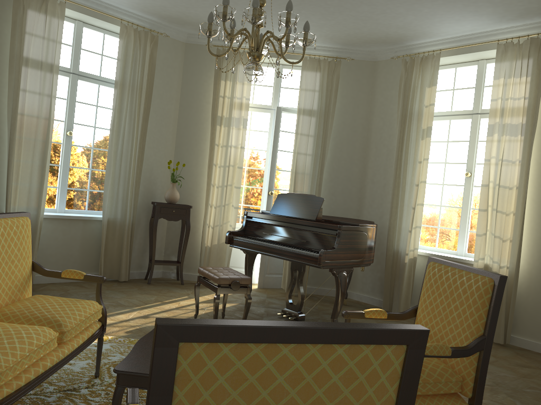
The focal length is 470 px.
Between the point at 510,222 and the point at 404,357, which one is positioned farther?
the point at 510,222

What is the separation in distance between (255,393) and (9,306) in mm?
2248

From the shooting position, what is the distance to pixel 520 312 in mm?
5206

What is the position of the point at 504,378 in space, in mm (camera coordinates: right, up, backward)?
(2050, -1542, -4100)

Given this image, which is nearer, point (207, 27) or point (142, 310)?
point (207, 27)

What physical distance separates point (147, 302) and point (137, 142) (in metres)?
2.19

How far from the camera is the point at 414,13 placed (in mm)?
5308

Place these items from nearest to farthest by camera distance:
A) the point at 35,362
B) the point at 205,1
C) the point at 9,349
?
1. the point at 9,349
2. the point at 35,362
3. the point at 205,1

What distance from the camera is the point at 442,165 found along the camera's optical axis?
6.32 meters

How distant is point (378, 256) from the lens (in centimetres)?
658

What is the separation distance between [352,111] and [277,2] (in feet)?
6.80

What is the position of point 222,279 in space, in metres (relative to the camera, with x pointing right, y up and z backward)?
(-0.45, -0.73, -4.44)

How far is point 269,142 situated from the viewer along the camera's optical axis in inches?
283

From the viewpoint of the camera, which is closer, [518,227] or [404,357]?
[404,357]

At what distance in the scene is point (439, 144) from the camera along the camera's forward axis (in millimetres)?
6367

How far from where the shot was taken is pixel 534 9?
4889 millimetres

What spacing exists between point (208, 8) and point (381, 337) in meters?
5.50

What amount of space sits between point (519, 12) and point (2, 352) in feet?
18.1

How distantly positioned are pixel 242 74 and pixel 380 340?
6.03m

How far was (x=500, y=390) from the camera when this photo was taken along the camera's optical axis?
380 cm

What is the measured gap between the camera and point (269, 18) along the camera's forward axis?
5.89 meters

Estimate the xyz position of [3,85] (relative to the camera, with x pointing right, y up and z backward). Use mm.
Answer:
(-3043, 1339, -5338)

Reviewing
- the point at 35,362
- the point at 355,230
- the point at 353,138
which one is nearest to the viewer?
the point at 35,362
